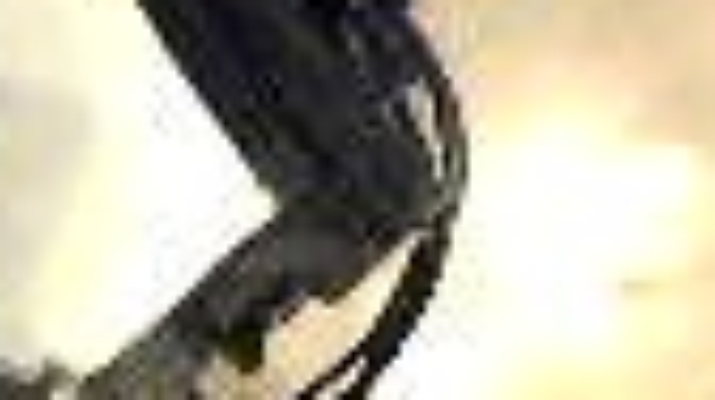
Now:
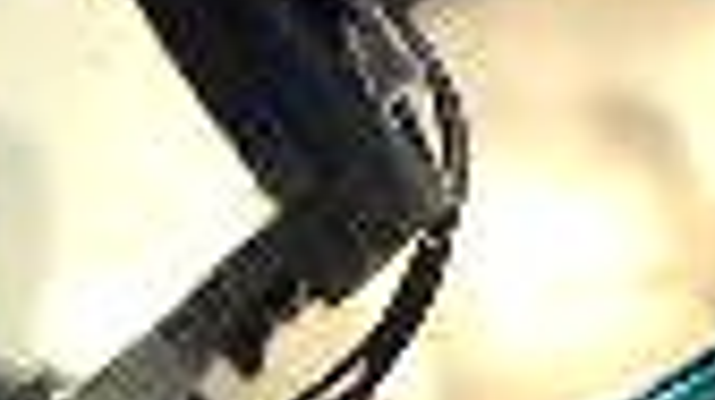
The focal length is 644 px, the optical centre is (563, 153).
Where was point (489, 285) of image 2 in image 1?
[550, 290]
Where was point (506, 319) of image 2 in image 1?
[572, 336]
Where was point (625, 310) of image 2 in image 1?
out of view
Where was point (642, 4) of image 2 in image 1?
out of view
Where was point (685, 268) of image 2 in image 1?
out of view
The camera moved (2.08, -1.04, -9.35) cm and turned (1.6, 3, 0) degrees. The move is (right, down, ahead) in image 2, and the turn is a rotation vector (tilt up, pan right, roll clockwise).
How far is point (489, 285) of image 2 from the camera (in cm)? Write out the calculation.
In image 1: (550, 290)
Lens distortion: small
Without the rotation = (550, 290) rotated by (-1.6, -3, 0) degrees = (516, 309)
Parallax in x = 516 - 489 = 27 px
Pixels from centre = 516 - 563 = -47 px
Depth = (focal length · move right - pixels from centre · move ahead) / parallax = (644 · 2.08 - (-47) · (-9.35)) / 27 = (1339.52 - 439.45) / 27 = 900.07 / 27 = 33.3 cm
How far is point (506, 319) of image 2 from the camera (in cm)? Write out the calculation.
In image 1: (572, 336)
Lens distortion: small
Without the rotation = (572, 336) rotated by (-1.6, -3, 0) degrees = (538, 356)
Parallax in y = 356 - 319 = 37 px
Pixels from centre = 356 - 153 = 203 px
Depth = (focal length · move down - pixels from centre · move ahead) / parallax = (644 · (-1.04) - 203 · (-9.35)) / 37 = (-669.76 - (-1898.05)) / 37 = 1228.29 / 37 = 33.2 cm
